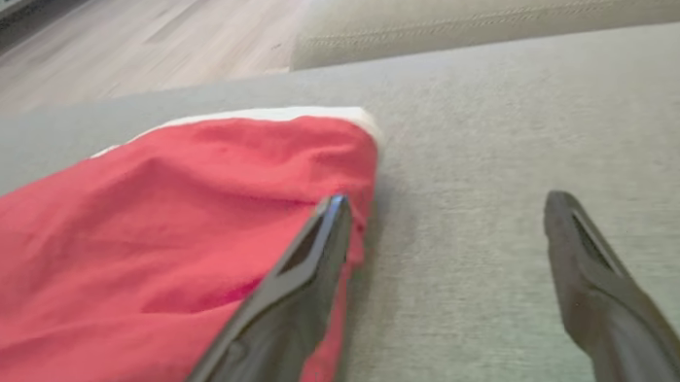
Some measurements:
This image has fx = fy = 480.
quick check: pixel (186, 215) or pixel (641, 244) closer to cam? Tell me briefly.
Looks like pixel (641, 244).
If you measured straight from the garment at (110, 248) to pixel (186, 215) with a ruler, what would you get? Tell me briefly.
2.9 centimeters
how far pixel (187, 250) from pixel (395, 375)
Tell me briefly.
Roughly 8.8 centimeters in a straight line.
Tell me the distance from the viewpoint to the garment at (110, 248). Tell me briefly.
19.7 centimeters.
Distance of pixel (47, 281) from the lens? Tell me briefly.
Around 19.8 centimeters.
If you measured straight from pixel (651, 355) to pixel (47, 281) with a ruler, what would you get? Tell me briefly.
About 20.1 centimeters.
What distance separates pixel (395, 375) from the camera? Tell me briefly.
15.4 centimeters, roughly.
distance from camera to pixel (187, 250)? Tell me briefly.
Roughly 18.9 centimeters from the viewpoint.
